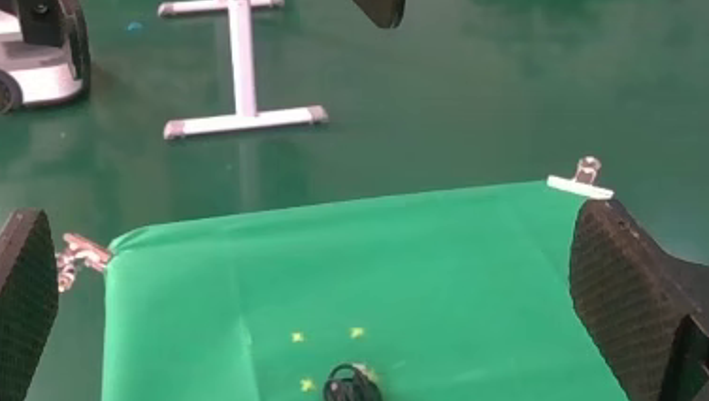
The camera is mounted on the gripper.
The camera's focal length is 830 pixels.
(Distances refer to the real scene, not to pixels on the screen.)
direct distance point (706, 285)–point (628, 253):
1.2 cm
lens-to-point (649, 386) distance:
12.5 cm
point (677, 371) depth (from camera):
11.9 cm
